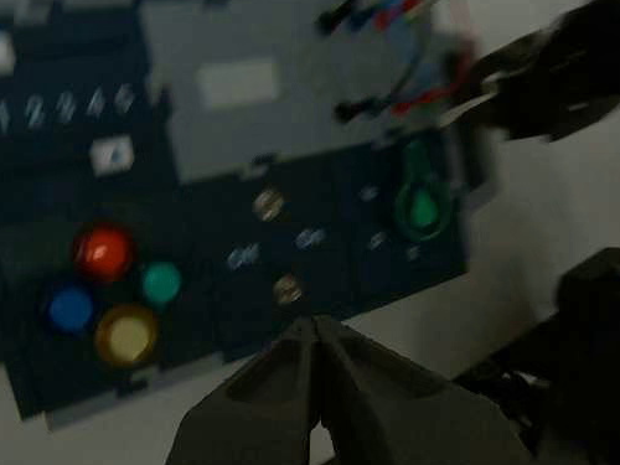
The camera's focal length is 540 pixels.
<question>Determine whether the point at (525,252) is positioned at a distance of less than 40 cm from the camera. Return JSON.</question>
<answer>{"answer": false}</answer>
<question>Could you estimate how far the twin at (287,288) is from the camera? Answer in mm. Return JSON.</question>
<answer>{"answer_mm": 330}</answer>
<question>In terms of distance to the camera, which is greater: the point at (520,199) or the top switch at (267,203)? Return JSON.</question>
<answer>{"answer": "point at (520,199)"}</answer>
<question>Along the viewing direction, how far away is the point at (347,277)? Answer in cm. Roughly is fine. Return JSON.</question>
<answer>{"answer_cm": 35}</answer>
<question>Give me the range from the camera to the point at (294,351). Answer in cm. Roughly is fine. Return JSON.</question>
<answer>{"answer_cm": 11}</answer>
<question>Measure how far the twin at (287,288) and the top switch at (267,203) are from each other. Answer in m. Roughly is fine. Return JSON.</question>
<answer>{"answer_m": 0.05}</answer>
